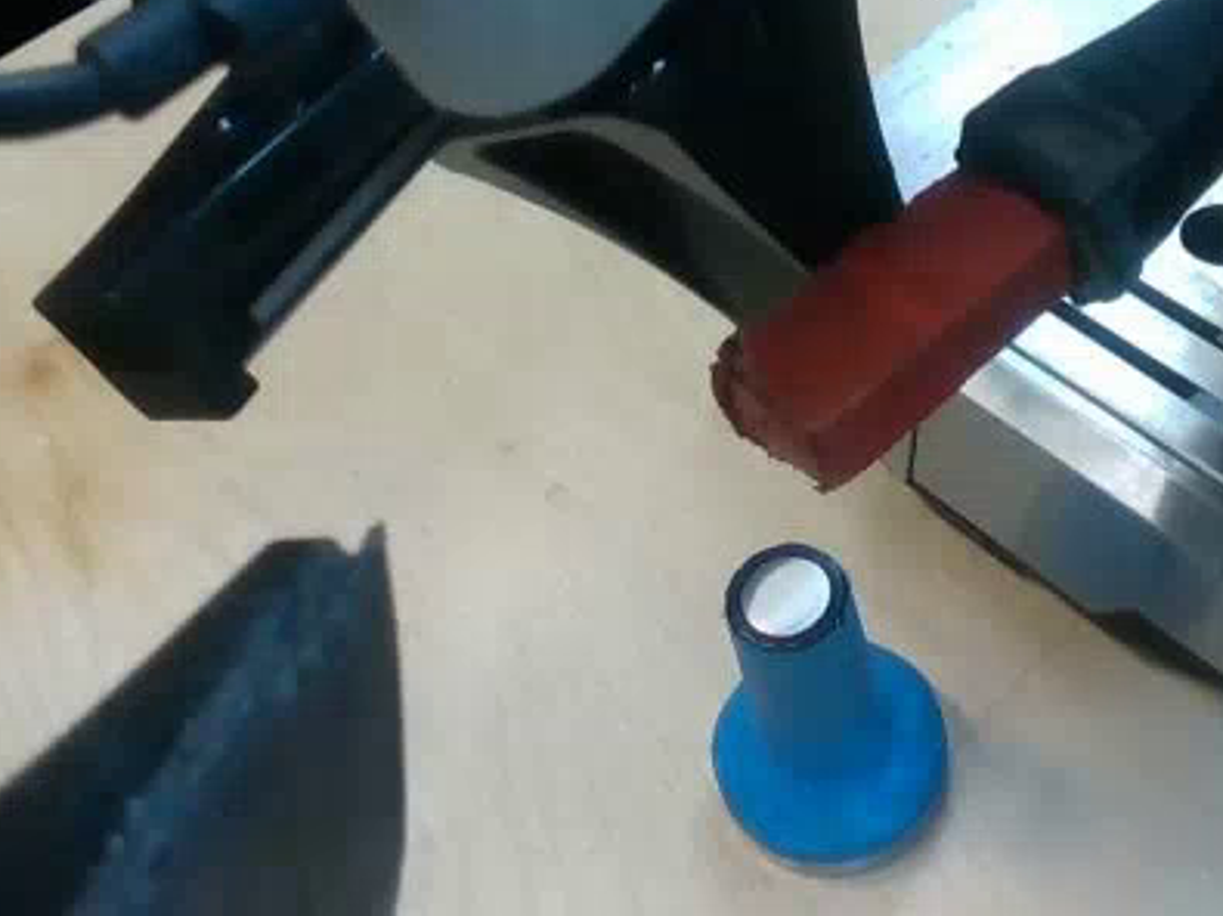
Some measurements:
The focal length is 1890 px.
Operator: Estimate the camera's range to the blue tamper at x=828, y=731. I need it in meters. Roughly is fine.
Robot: 0.38 m.
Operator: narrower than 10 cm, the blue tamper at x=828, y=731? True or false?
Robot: True.
